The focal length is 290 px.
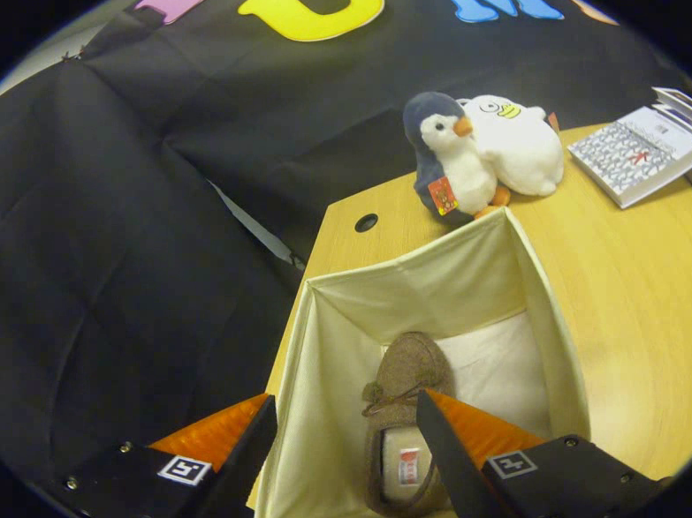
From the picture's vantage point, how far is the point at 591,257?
0.890 ft

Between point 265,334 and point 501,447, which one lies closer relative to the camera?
point 501,447

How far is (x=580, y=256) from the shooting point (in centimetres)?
28.4

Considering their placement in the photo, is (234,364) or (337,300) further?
(234,364)

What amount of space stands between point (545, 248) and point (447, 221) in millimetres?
174

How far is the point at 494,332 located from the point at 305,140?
2.242ft

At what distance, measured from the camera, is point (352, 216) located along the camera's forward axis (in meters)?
0.685

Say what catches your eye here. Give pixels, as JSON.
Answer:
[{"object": "light wood table", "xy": [636, 292]}]

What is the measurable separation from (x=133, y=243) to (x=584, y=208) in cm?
93.4

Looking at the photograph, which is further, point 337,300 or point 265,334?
point 265,334

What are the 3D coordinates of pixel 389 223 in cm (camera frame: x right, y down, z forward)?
(8.7, -8.3, 57.6)

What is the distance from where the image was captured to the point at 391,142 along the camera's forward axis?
0.680 m

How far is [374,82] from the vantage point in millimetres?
564

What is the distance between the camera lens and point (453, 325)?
0.292 m

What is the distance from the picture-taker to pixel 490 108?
33.5 centimetres

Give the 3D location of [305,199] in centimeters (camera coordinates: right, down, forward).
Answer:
(-12.3, -20.9, 86.4)

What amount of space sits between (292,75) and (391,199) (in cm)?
44.3

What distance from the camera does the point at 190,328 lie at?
26.45 inches
